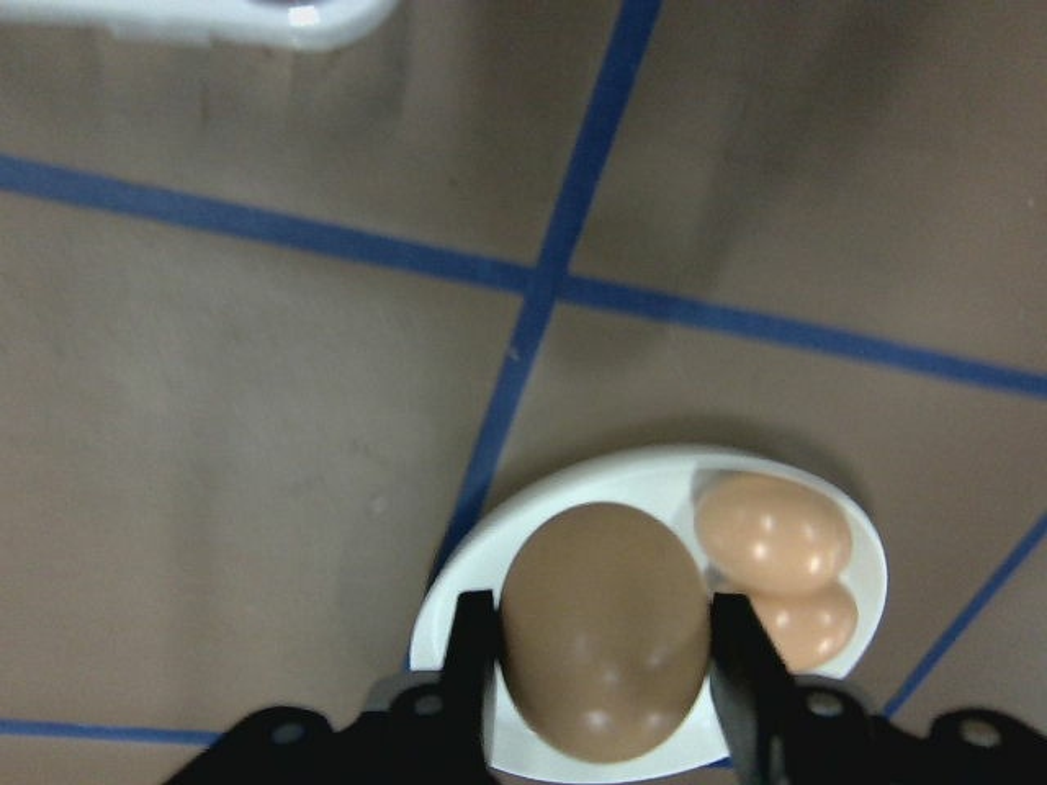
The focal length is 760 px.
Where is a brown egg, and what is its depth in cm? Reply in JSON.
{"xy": [606, 597], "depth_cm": 13.4}
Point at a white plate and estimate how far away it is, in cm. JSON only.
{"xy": [660, 481], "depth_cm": 26.4}
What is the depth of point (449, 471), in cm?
25.9
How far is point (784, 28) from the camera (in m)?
0.200
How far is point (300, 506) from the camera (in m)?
0.257
